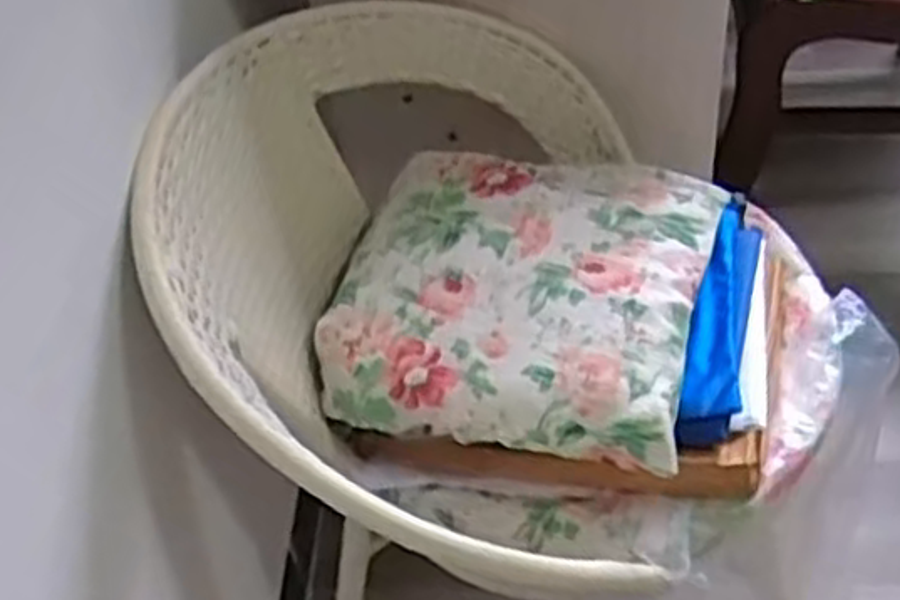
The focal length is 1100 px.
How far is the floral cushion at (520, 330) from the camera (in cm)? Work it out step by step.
Edge pixels: (314, 330), (683, 382)
Actual size ≈ 30.1 cm
Apparent size = √((683 − 314)² + (382 − 330)²) = 373 px
Distance = focal length × actual size / apparent size = 1100 × 30.1 / 373 = 88.8 cm
